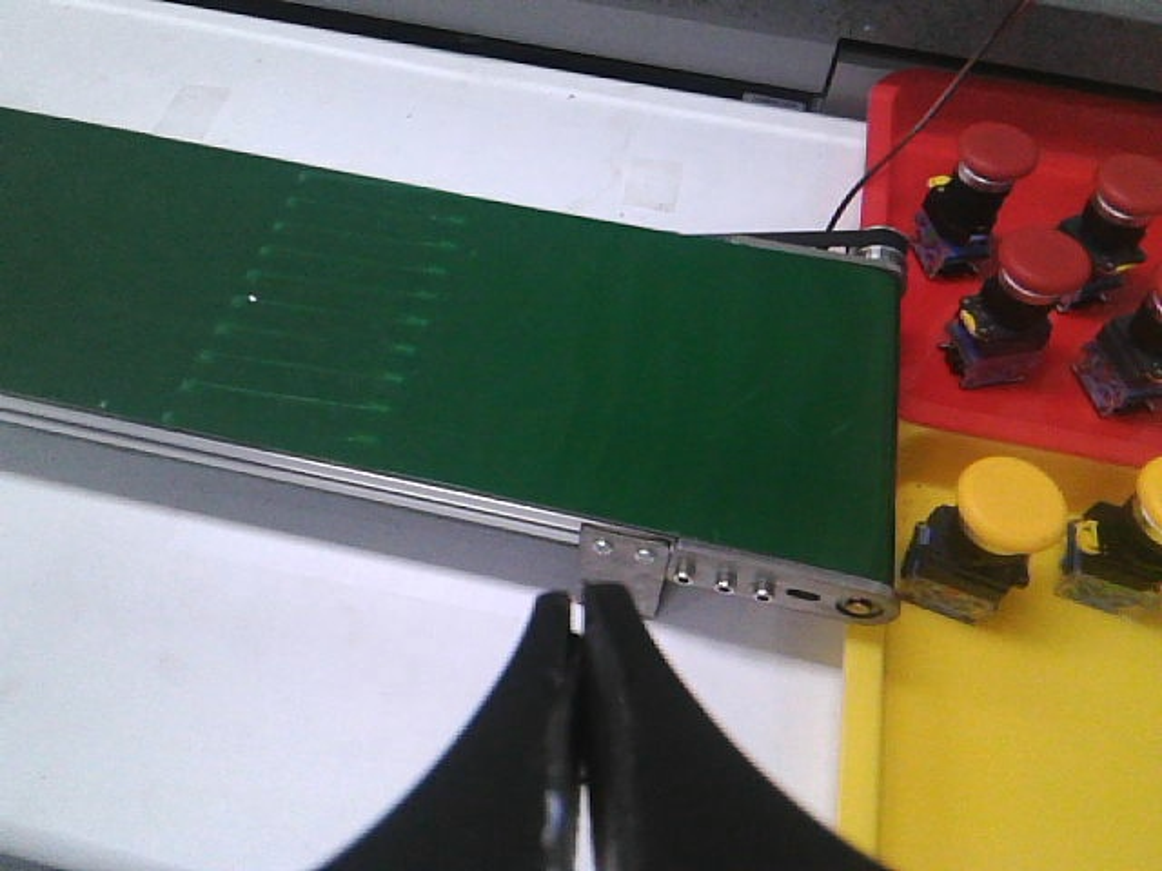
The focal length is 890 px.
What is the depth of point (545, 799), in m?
0.07
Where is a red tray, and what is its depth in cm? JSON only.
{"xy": [1079, 127], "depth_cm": 51.9}
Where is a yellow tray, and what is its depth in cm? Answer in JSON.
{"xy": [1003, 739], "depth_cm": 34.7}
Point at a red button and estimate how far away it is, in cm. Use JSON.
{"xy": [999, 153], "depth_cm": 42.1}
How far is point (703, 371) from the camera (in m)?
0.36
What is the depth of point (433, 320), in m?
0.37
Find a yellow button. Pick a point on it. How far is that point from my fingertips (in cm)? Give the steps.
Where the fingertips would meet: at (598, 659), depth ≈ 11.7 cm
Yellow button: at (1010, 503), depth ≈ 31.7 cm
Ahead = object depth - fingertip depth = 31.7 - 11.7 = 20.0 cm
Right of the fingertips ≈ 15.0 cm
Down from the fingertips ≈ -0.1 cm
Straight-line distance = √(ahead² + right² + down²) = √(20.0² + 15.0² + (-0.1)²) = 25.0 cm
